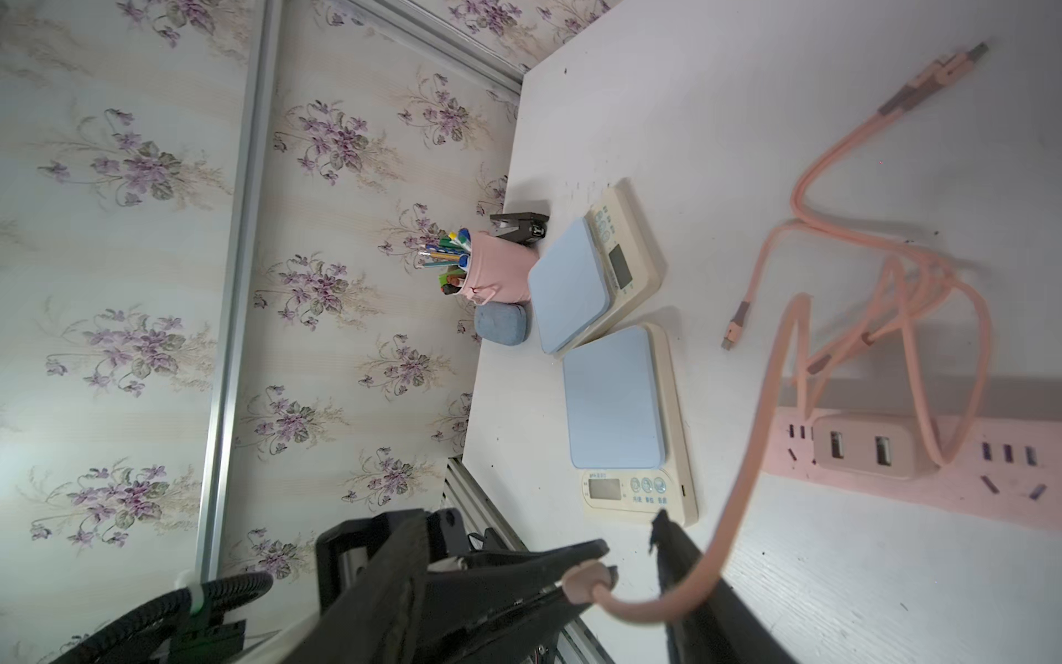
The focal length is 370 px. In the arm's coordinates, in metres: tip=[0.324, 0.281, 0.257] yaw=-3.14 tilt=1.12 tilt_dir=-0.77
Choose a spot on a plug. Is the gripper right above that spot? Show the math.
Plug: at (868, 444)
Where the gripper would land: (846, 475)
Offset right in the image ≈ 0.014 m
Offset up in the image ≈ 0.018 m
Image right, in the arm's axes = (cos(yaw), sin(yaw)) = (cos(-3.14), sin(-3.14)) = (-1.000, -0.002)
Image up, in the arm's axes = (-sin(yaw), cos(yaw)) = (0.002, -1.000)
Move = offset right * image right + offset up * image up = 0.014 * (-1.000, -0.002) + 0.018 * (0.002, -1.000) = (-0.014, -0.018) m
Target = tip + move = (0.324, 0.281) + (-0.014, -0.018) = (0.310, 0.263) m
Length of the move = sqrt((-0.014)^2 + (-0.018)^2) = 0.023 m
Lined up (within 0.02 m)? 0.023 >= 0.02, so no
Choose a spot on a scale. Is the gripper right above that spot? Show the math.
Scale: at (621, 397)
Where the gripper would land: (846, 475)
Offset right in the image ≈ -0.175 m
Offset up in the image ≈ 0.047 m
Image right, in the arm's axes = (cos(yaw), sin(yaw)) = (cos(-3.14), sin(-3.14)) = (-1.000, -0.002)
Image up, in the arm's axes = (-sin(yaw), cos(yaw)) = (0.002, -1.000)
Move = offset right * image right + offset up * image up = -0.175 * (-1.000, -0.002) + 0.047 * (0.002, -1.000) = (0.175, -0.047) m
Target = tip + move = (0.324, 0.281) + (0.175, -0.047) = (0.499, 0.234) m
Length of the move = sqrt(0.175^2 + (-0.047)^2) = 0.181 m
Lined up (within 0.02 m)? 0.181 >= 0.02, so no
